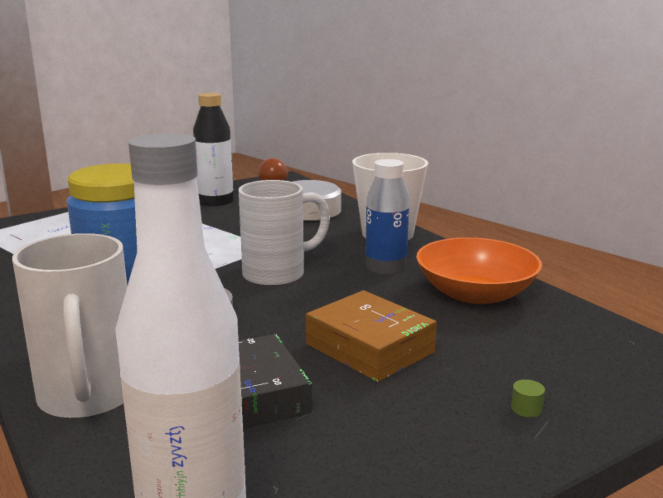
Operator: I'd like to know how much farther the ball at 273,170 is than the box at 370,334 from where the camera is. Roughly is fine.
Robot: 0.47 m
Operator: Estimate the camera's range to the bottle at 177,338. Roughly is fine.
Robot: 0.34 m
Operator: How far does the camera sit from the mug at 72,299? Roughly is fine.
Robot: 0.48 m
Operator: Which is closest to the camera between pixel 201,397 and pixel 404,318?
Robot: pixel 201,397
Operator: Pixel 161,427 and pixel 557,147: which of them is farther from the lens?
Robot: pixel 557,147
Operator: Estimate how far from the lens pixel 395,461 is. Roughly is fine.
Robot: 0.48 m
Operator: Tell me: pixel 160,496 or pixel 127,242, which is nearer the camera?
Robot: pixel 160,496
